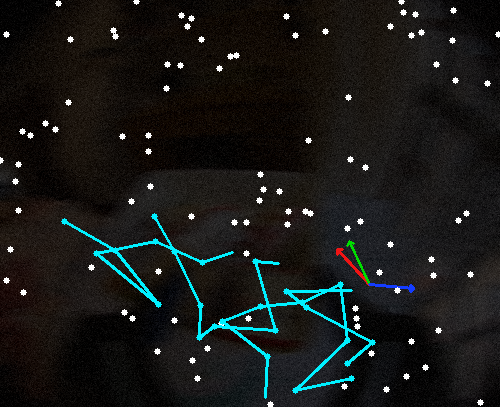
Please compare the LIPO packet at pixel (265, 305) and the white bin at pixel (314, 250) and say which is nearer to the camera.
the LIPO packet
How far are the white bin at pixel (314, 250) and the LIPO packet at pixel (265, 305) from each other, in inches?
3.3 inches
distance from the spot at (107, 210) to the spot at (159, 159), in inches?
35.0 inches
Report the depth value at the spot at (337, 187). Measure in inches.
14.3 inches
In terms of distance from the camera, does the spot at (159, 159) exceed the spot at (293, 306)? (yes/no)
yes
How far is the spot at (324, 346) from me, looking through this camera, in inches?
7.7 inches
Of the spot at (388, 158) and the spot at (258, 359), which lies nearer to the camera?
the spot at (258, 359)
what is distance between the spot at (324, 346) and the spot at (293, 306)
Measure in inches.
4.2 inches
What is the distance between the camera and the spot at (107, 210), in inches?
55.8 inches
